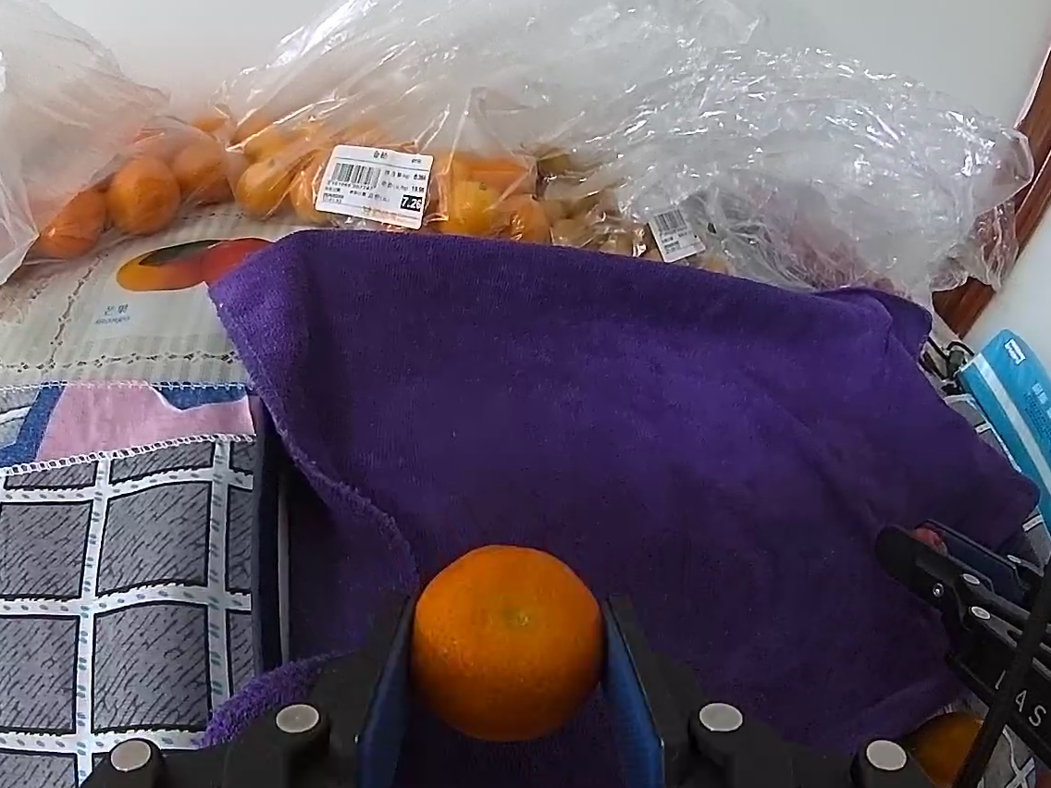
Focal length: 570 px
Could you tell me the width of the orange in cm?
3.6 centimetres.

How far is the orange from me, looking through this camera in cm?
9.7 centimetres.

